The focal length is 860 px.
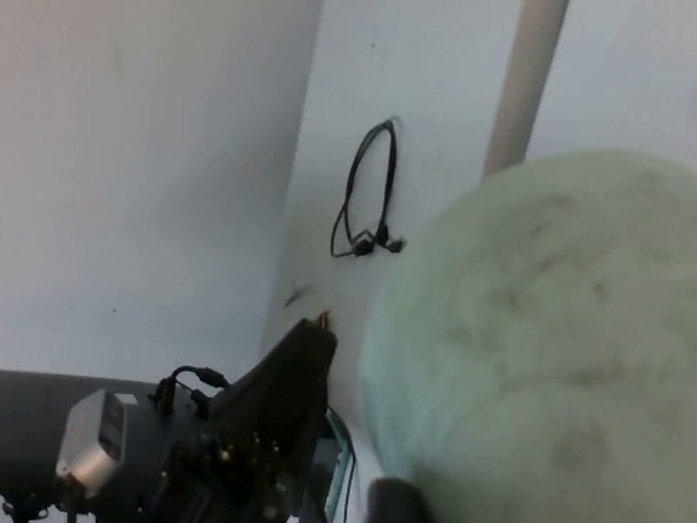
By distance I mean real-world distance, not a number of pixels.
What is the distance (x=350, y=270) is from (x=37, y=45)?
0.80 meters

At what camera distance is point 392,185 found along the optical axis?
84.9cm

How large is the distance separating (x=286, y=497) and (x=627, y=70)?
0.31m

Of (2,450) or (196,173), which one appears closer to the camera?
(2,450)

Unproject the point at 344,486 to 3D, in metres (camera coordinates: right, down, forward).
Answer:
(-0.003, 0.216, 0.821)

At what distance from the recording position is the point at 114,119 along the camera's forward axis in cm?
150.0

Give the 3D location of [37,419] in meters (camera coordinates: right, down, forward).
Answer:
(-0.322, 0.164, 0.888)

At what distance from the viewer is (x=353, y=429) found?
0.83 m

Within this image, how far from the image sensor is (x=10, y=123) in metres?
1.46

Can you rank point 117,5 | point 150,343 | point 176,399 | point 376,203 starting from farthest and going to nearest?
point 150,343 > point 117,5 > point 176,399 > point 376,203

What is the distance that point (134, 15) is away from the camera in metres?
1.46

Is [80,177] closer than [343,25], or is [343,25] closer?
[343,25]

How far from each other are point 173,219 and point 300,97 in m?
0.32

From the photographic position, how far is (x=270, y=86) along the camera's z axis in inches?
60.74

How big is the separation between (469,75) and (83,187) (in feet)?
3.20

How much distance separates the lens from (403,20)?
90.6 centimetres

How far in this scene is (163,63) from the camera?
1491 mm

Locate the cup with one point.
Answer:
(589,380)
